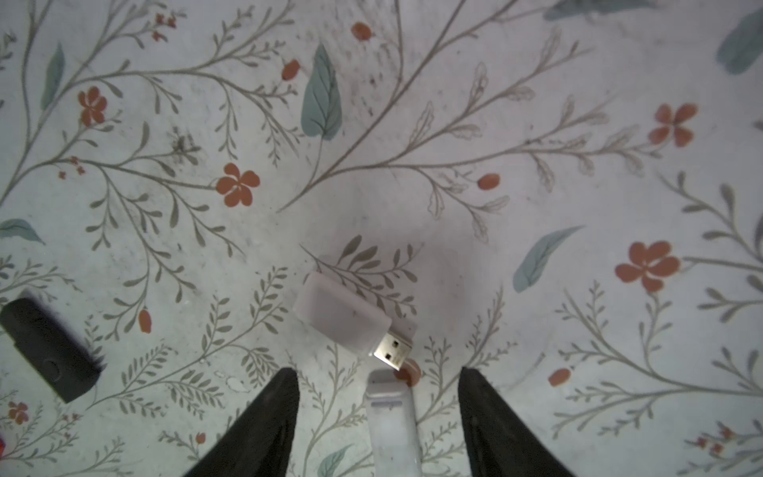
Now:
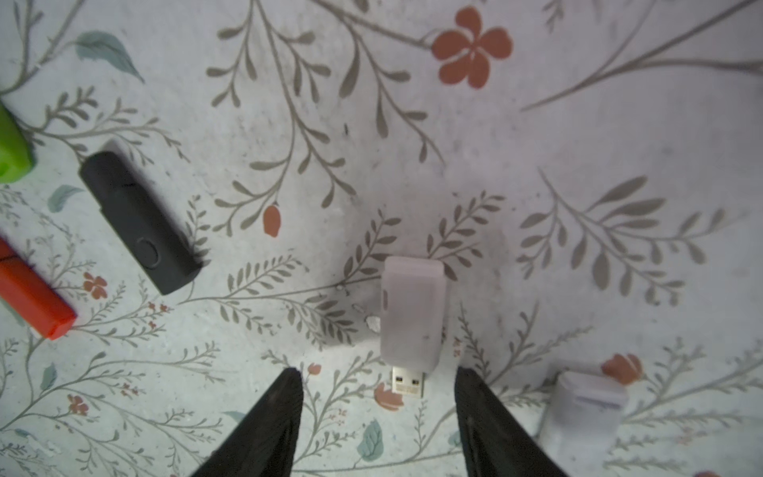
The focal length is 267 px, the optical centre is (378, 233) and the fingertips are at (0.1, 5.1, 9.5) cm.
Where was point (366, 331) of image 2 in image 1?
[230, 392]
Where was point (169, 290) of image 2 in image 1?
[72, 398]
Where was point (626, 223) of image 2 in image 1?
[363, 266]
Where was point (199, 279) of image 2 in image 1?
[100, 382]
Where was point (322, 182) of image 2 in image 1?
[172, 285]
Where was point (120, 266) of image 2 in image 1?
[37, 388]
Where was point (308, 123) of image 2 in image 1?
[155, 248]
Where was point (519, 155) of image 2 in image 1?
[285, 239]
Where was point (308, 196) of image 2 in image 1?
[165, 297]
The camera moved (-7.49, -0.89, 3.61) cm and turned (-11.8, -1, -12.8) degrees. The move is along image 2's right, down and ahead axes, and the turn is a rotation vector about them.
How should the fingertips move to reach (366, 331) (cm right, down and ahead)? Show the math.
Match in image 1: (230, 392)
Lens distortion: small
Corrected for the turn = (230, 392) rotated by (11.8, 1, 12.8) degrees = (225, 292)
Parallax in x = 225 − 366 = -141 px
Pixels from centre = 225 − 378 = -153 px
Depth = (focal length × move right − pixels from centre × move ahead) ÷ parallax = (267 × (-7.49) − (-153) × 3.61) ÷ (-141) = (-1999.83 − (-552.33)) ÷ (-141) = -1447.5 ÷ (-141) = 10.3 cm
Right of the camera ≈ -0.4 cm
Down from the camera ≈ 3.5 cm
From the fingertips = (right, down, depth) − fingertips = (-0.4, 3.5, 10.3) − (0.1, 5.1, 9.5) = (-0.5, -1.6, 0.8) cm
Is that point where the fingertips would close? maybe
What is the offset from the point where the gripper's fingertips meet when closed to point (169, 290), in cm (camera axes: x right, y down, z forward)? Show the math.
Match in image 1: (72, 398)
Lens distortion: small
Corrected for the turn = (72, 398) rotated by (11.8, 1, 12.8) degrees = (83, 266)
Parallax in x = 83 − 169 = -86 px
Pixels from centre = 83 − 378 = -295 px
Depth = (focal length × move right − pixels from centre × move ahead) ÷ parallax = (267 × (-7.49) − (-295) × 3.61) ÷ (-86) = (-1999.83 − (-1064.95)) ÷ (-86) = -934.88 ÷ (-86) = 10.9 cm
Right of the camera = (x − centre x) × depth ÷ focal length = (169 − 378) × 10.9 ÷ 267 = -8.5 cm
Down from the camera = (y − centre y) × depth ÷ focal length = (290 − 233) × 10.9 ÷ 267 = 2.3 cm
From the fingertips = (right, down, depth) − fingertips = (-8.5, 2.3, 10.9) − (0.1, 5.1, 9.5) = (-8.6, -2.8, 1.4) cm
Is that point where the fingertips would close? no
